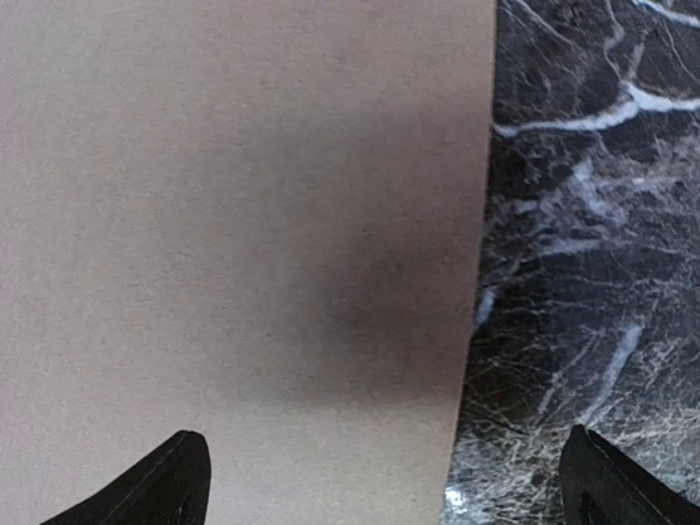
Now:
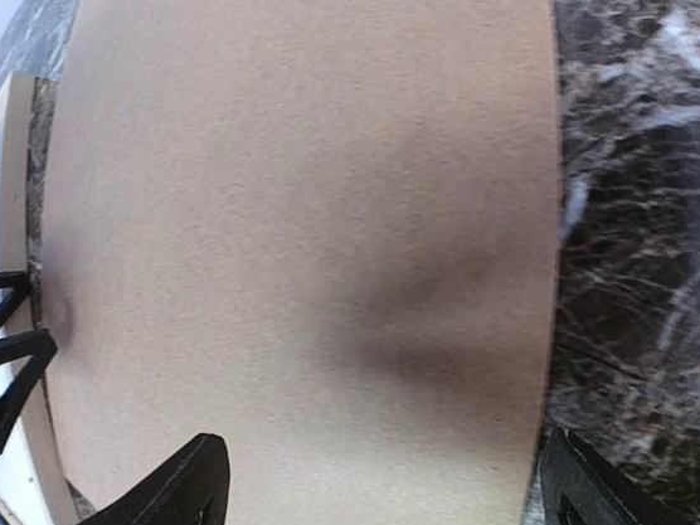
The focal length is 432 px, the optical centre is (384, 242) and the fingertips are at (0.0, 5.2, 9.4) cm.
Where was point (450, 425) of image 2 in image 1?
[378, 470]
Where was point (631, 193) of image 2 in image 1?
[527, 303]
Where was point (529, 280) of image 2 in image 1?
[445, 364]
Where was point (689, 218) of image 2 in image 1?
[568, 323]
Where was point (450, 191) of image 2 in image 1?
[387, 292]
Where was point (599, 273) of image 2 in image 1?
[497, 360]
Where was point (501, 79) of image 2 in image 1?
[439, 203]
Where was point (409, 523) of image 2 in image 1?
out of view
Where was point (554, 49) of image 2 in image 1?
[485, 182]
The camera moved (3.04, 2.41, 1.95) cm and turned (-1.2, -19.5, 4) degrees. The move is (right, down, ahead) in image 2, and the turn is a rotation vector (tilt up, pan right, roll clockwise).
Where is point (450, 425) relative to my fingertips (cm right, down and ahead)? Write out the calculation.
Same point in image 1: (378, 470)
Lens distortion: large, but it has little effect on this depth
Without the rotation = (378, 470) rotated by (1.2, 19.5, -4) degrees = (546, 467)
Disparity in x = 546 - 450 = 96 px
Pixels from centre = 546 - 384 = 162 px
Depth = (focal length * move right - pixels from centre * move ahead) / disparity = (432 * 3.04 - 162 * 1.95) / 96 = (1313.28 - 315.9) / 96 = 997.38 / 96 = 10.4 cm
Right of the camera: about 1.7 cm
Down from the camera: about 4.7 cm
Offset = (right, down, depth) - fingertips = (1.7, 4.7, 10.4) - (0.0, 5.2, 9.4) = (1.7, -0.5, 1.0) cm
Would the fingertips close on that exact spot? maybe
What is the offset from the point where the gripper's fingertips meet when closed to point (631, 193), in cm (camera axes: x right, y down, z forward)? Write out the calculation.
Same point in image 1: (527, 303)
Lens distortion: too large to triangulate
Depth: about 9.0 cm
Right of the camera: about 5.8 cm
Down from the camera: about -1.2 cm
Offset = (right, down, depth) - fingertips = (5.8, -1.2, 9.0) - (0.0, 5.2, 9.4) = (5.8, -6.4, -0.4) cm
Would the fingertips close on that exact spot? no
